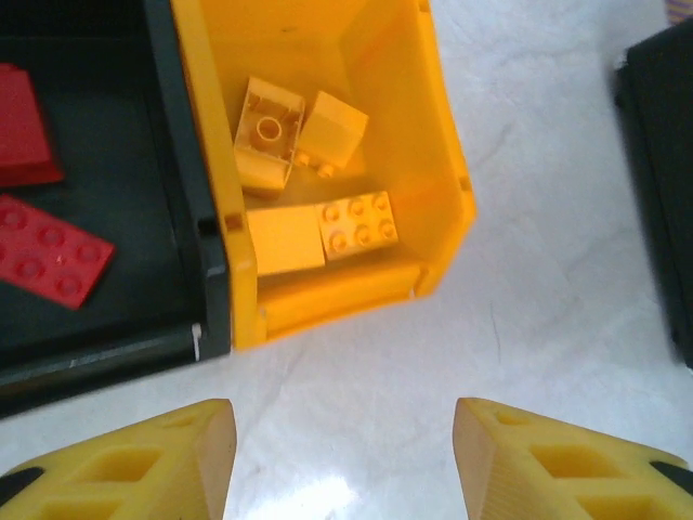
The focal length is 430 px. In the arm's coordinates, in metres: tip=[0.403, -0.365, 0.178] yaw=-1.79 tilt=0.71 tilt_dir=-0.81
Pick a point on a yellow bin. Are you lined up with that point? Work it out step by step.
Yellow bin: at (439, 130)
Spot straight below the gripper: (220, 356)
Error right in the image ≈ 0.089 m
Error up in the image ≈ 0.111 m
Image right, in the arm's axes = (cos(yaw), sin(yaw)) = (cos(-1.79), sin(-1.79)) = (-0.217, -0.976)
Image up, in the arm's axes = (-sin(yaw), cos(yaw)) = (0.976, -0.217)
Move = error right × image right + error up × image up = 0.089 × (-0.217, -0.976) + 0.111 × (0.976, -0.217) = (0.089, -0.111) m
Goal = tip + move = (0.403, -0.365) + (0.089, -0.111) = (0.492, -0.476) m
Length of the move = √(0.089² + (-0.111)²) = 0.142 m
Lined up (within 0.02 m)? 0.142 ≥ 0.02, so no
